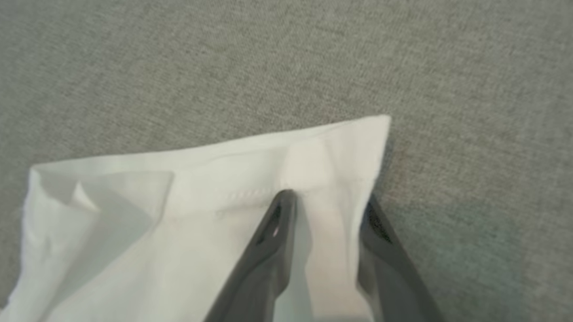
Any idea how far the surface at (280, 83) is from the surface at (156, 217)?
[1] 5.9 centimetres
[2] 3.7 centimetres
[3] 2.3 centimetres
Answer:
1
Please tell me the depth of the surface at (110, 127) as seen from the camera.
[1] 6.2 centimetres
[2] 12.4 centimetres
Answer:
2
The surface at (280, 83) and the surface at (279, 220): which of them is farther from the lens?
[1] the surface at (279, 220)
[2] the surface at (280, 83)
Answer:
2
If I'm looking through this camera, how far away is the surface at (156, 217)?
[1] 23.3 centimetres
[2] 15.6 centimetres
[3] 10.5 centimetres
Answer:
3
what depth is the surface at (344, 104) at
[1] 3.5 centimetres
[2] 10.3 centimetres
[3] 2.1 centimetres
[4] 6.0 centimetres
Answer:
2
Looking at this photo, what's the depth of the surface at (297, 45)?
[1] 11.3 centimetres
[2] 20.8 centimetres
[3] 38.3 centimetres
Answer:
1
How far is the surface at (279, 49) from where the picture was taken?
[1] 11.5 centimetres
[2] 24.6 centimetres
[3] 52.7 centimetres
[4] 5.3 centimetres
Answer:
1
